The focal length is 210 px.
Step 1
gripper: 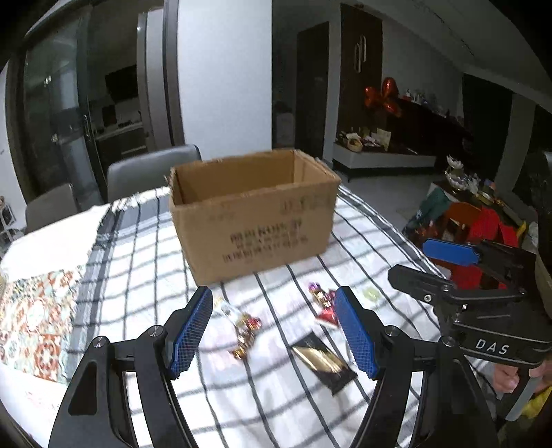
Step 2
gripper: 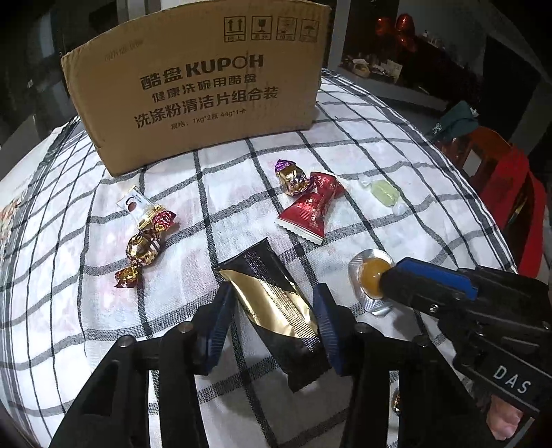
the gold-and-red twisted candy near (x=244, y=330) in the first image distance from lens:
0.25 m
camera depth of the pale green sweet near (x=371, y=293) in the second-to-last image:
0.31 m
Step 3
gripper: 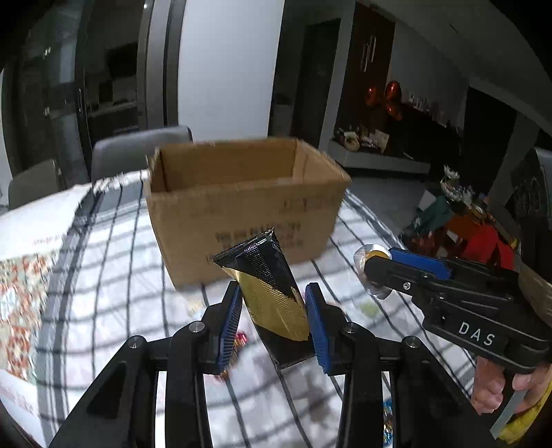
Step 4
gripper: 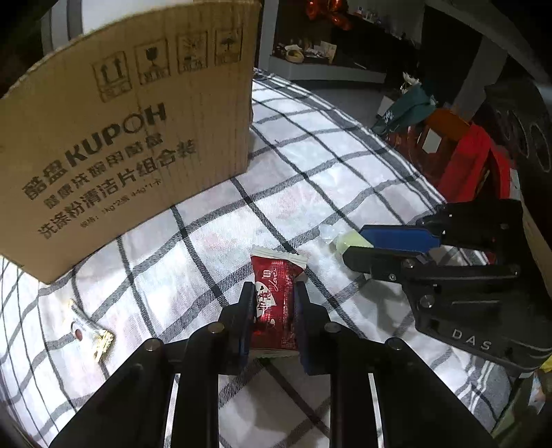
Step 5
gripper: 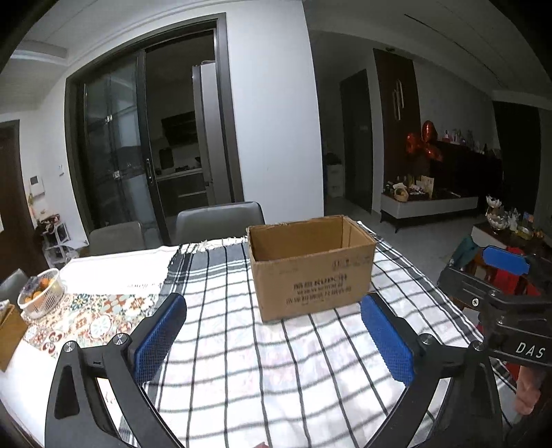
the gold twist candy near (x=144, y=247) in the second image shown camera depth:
0.12 m
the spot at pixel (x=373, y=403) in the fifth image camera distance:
0.22 m
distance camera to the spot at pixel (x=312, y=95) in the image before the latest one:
0.30 m
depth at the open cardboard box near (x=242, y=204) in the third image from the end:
0.21 m
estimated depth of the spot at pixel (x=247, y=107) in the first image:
1.20 m
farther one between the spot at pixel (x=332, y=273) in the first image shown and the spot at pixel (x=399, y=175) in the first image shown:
the spot at pixel (x=399, y=175) in the first image shown
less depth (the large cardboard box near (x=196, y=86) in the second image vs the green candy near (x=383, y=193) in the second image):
the large cardboard box
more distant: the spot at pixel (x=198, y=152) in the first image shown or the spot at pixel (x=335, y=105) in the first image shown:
the spot at pixel (x=335, y=105) in the first image shown
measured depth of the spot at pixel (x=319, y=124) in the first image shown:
2.66 m
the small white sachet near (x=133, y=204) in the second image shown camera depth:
0.15 m
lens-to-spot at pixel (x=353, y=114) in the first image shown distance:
2.18 m
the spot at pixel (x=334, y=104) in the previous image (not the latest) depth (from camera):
1.85 m
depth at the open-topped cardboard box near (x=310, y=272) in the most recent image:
0.36 m
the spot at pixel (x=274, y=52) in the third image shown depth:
0.96 m
